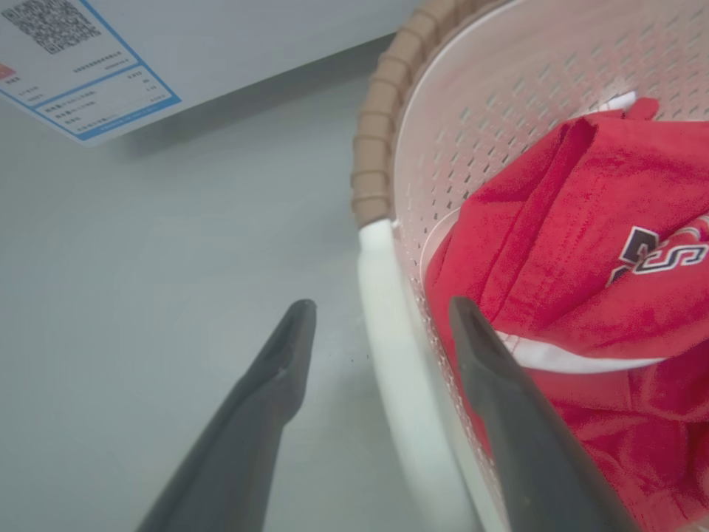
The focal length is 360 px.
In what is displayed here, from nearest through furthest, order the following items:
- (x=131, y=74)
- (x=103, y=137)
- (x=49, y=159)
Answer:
1. (x=131, y=74)
2. (x=103, y=137)
3. (x=49, y=159)

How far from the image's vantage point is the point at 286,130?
0.834 feet

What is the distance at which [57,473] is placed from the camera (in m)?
0.243

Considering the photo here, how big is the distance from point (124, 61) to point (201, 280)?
12.6cm

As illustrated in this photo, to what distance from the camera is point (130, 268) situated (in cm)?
25.5

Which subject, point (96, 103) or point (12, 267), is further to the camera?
point (12, 267)

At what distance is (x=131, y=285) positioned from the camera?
0.830 feet

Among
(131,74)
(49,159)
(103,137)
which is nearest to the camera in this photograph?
(131,74)

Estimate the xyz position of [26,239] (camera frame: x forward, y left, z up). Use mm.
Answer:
(266, 229, 18)

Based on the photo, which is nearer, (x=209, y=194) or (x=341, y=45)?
(x=341, y=45)

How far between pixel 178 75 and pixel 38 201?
0.157m

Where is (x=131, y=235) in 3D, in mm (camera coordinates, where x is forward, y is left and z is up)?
(257, 150, 20)

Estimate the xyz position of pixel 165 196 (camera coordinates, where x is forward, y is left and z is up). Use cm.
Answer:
(25.8, 12.7, 4.6)

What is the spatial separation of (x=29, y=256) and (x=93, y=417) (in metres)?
0.121

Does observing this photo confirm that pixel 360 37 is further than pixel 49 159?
No

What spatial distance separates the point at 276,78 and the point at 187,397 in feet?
0.727

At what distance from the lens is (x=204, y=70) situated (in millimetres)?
201

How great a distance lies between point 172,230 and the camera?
25.4 centimetres

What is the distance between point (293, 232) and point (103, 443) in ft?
0.615

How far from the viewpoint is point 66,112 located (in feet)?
0.656

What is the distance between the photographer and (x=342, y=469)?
0.730 feet

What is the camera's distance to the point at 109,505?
0.237m

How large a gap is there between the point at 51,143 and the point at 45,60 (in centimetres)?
13.2
